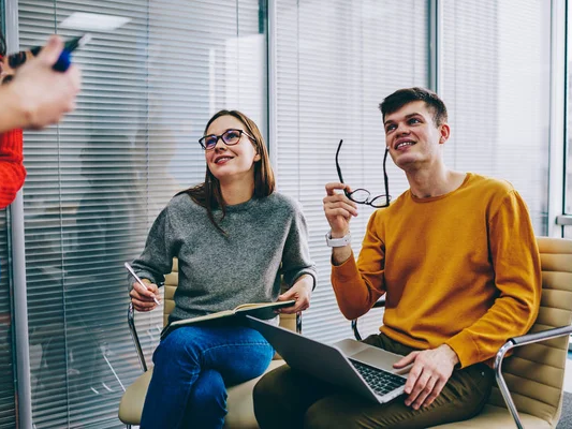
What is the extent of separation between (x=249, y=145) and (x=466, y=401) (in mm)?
1185

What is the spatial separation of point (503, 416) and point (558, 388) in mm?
173

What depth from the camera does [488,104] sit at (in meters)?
3.95

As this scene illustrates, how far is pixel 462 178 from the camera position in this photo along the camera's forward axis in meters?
1.80

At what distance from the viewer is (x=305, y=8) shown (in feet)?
10.4

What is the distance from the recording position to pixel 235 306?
6.36ft

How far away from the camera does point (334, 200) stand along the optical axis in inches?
68.3

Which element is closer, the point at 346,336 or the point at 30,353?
the point at 30,353

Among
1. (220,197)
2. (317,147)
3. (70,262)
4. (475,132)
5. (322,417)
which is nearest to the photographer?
(322,417)

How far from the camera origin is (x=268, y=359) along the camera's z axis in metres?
1.90

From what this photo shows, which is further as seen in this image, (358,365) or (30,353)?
(30,353)

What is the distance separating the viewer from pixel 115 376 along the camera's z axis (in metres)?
2.62

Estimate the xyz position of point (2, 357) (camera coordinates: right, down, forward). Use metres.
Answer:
(-1.22, 0.61, 2.34)

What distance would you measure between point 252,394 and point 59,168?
1396 mm

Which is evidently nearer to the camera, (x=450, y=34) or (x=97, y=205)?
(x=97, y=205)

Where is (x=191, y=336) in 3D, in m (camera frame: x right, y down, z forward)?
(-0.29, 0.38, 1.69)

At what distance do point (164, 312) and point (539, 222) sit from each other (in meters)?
3.06

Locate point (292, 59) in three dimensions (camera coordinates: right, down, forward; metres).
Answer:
(0.04, -0.89, 3.14)

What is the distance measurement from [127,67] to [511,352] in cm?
206

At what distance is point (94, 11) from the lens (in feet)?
8.24

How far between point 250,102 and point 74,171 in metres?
1.03

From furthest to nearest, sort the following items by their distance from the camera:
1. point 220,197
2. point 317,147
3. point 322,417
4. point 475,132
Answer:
point 475,132, point 317,147, point 220,197, point 322,417

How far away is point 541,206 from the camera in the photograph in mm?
4130
